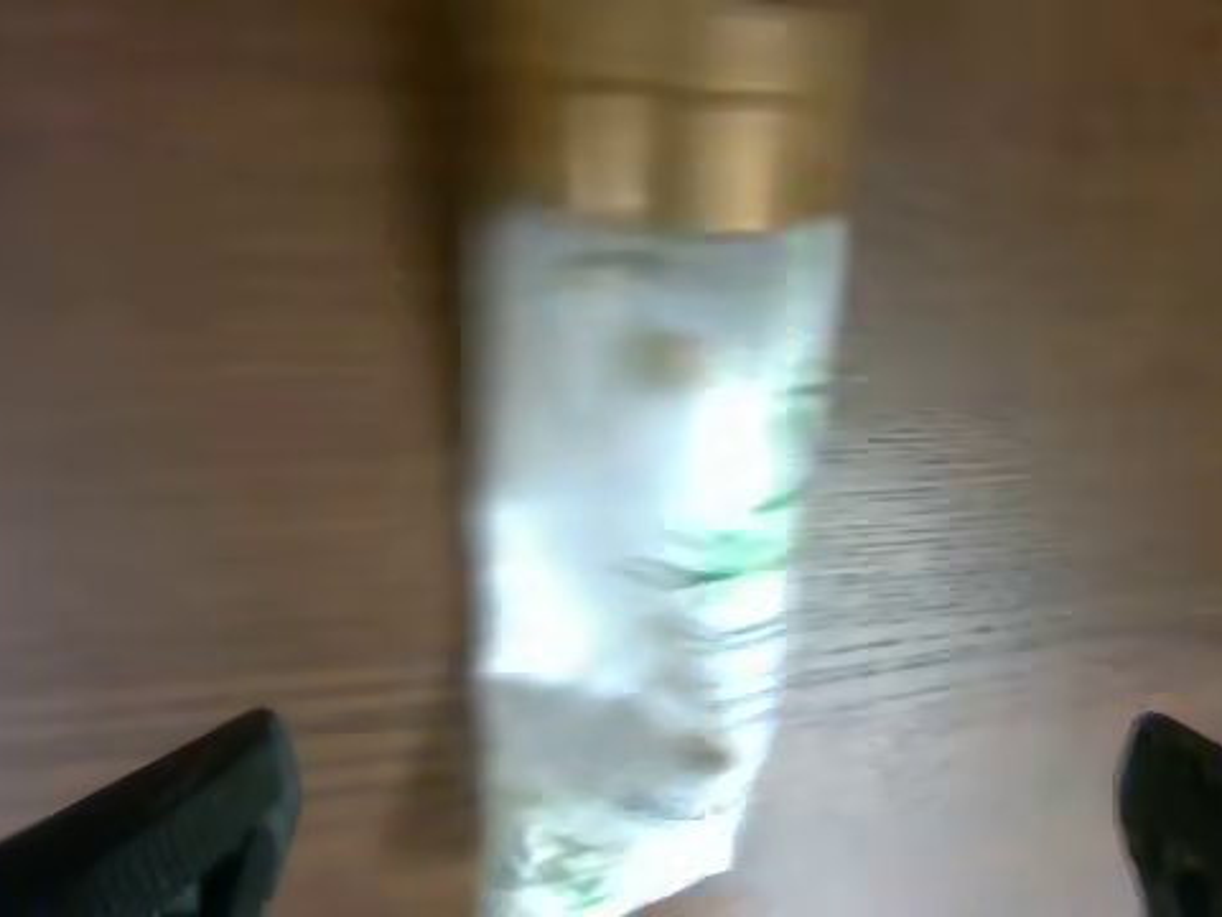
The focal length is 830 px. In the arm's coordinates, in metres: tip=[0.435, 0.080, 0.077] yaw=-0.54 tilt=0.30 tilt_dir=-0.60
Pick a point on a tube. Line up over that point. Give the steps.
Tube: at (642, 538)
Spot straight below the gripper: (577, 453)
Gap right in the image ≈ 0.013 m
Gap up in the image ≈ -0.022 m
Image right, in the arm's axes = (cos(yaw), sin(yaw)) = (cos(-0.54), sin(-0.54)) = (0.858, -0.514)
Image up, in the arm's axes = (-sin(yaw), cos(yaw)) = (0.514, 0.858)
Move = gap right × image right + gap up × image up = 0.013 × (0.858, -0.514) + (-0.022) × (0.514, 0.858) = (0.000, -0.026) m
Target = tip + move = (0.435, 0.080) + (0.000, -0.026) = (0.435, 0.054) m
Distance to move = √(0.000² + (-0.026)²) = 0.026 m
Lined up before the move (within 0.02 m)? 0.026 ≥ 0.02, so no
